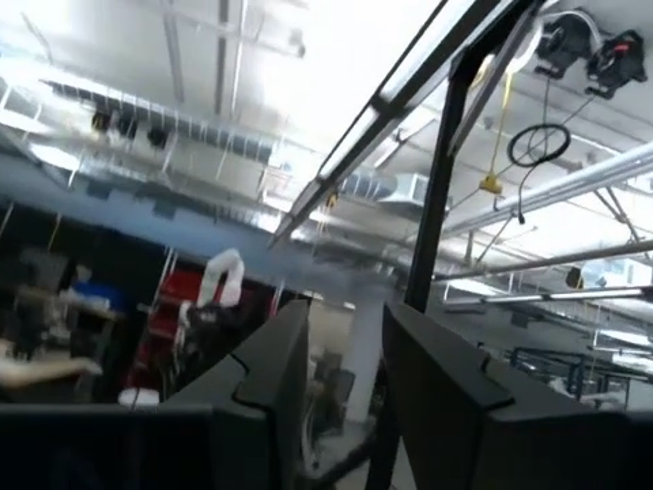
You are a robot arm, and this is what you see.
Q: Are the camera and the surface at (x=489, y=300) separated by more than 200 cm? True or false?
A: True.
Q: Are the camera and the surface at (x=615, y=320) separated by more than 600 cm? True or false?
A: False.
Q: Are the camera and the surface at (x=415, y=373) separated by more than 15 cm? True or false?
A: False.
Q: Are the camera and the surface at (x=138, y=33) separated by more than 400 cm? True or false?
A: False.
